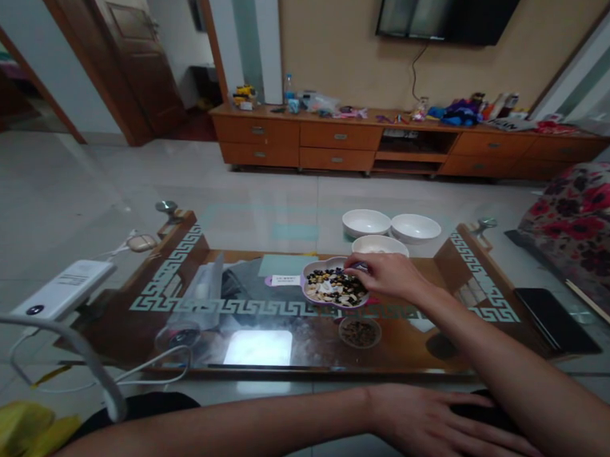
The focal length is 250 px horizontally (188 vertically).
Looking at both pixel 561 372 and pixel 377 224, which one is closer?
pixel 561 372

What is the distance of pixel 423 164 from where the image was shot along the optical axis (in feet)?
6.171

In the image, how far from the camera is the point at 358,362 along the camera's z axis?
2.264 ft

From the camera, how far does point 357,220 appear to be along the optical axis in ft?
2.006

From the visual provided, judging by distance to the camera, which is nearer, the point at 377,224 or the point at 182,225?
the point at 377,224

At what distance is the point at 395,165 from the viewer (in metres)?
1.958

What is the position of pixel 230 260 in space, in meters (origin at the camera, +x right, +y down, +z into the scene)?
(-0.287, 0.168, 0.988)

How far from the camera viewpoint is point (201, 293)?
0.804 meters

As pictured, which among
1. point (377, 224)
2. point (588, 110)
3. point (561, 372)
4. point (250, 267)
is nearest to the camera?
point (561, 372)

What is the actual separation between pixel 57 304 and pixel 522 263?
1.629 metres

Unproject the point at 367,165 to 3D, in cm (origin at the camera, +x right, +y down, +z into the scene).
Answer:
(46.2, -60.6, 183.7)

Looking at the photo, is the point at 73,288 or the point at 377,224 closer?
the point at 73,288

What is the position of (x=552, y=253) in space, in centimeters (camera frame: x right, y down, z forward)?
(112.6, 14.9, 103.4)

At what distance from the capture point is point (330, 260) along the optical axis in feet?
1.644

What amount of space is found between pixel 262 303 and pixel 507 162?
2056 millimetres

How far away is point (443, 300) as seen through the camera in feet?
1.060

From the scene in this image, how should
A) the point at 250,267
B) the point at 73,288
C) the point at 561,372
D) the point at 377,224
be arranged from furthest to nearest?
1. the point at 250,267
2. the point at 377,224
3. the point at 73,288
4. the point at 561,372

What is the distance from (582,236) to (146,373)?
1634 mm

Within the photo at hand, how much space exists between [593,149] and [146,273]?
2786 mm

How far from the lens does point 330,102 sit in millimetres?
1690

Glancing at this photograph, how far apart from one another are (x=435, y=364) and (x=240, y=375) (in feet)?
1.775

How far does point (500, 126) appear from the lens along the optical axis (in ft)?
5.236

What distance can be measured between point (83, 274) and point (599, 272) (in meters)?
1.566
